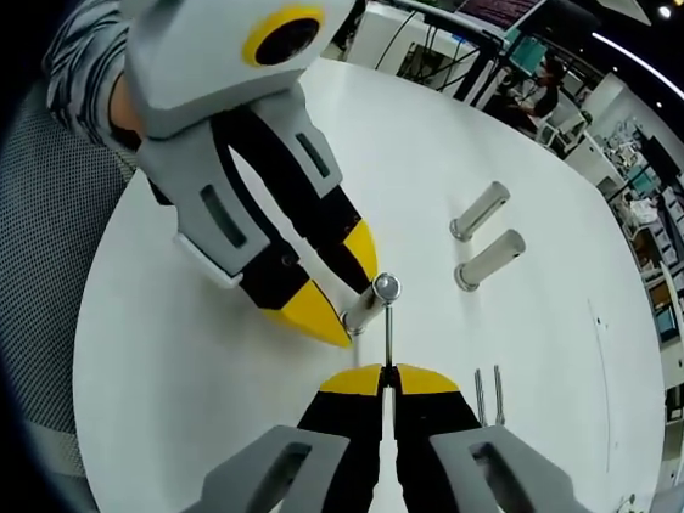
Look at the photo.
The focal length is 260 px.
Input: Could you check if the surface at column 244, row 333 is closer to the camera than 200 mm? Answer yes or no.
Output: Yes.
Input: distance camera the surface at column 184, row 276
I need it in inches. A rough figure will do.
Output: Approx. 6 in.
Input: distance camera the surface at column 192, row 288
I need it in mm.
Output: Approx. 148 mm.
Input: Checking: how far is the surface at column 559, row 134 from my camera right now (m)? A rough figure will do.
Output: Approx. 2.07 m.
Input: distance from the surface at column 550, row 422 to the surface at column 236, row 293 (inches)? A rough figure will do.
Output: Approx. 12 in.
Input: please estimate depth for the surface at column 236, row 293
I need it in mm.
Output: Approx. 155 mm.
